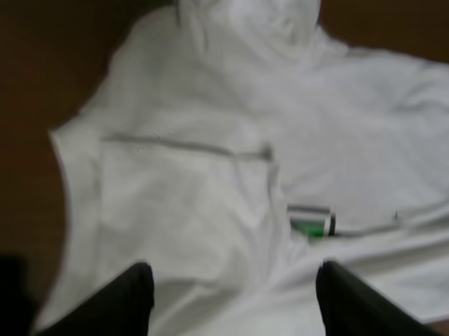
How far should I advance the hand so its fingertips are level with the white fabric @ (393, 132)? 257 mm
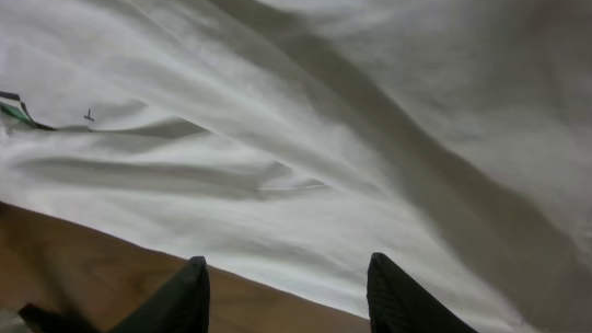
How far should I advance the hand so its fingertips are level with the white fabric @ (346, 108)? 85 mm
